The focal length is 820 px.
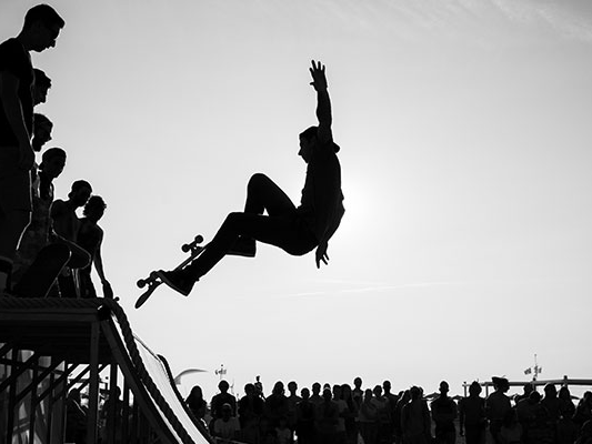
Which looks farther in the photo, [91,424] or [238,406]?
[238,406]

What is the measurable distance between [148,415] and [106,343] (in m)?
1.91

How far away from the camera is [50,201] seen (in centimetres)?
666

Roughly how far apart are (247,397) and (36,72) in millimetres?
8942

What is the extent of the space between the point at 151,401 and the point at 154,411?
0.08m

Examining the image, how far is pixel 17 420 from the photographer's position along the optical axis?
8276mm

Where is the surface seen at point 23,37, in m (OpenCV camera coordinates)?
(-1.80, -1.22, 5.40)

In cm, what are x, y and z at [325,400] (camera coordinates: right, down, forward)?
(52, 310, 1427)

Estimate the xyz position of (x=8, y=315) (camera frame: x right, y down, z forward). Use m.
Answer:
(-1.67, 0.55, 4.75)

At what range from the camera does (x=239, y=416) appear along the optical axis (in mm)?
13647

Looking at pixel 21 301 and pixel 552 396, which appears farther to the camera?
pixel 552 396

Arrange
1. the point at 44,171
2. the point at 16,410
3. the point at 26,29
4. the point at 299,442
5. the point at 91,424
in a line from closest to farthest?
the point at 91,424 < the point at 26,29 < the point at 44,171 < the point at 16,410 < the point at 299,442

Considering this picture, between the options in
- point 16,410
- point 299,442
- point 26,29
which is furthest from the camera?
point 299,442

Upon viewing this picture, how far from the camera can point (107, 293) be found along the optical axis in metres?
7.85

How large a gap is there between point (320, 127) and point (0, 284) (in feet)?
7.64

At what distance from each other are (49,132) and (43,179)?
591 mm

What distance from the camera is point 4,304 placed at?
474 cm

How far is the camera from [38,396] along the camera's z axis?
30.4 ft

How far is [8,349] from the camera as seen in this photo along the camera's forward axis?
616 cm

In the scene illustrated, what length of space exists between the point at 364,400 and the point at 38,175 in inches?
402

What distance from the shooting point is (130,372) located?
14.7 ft

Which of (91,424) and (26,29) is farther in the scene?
(26,29)

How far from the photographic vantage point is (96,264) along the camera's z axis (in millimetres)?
7782
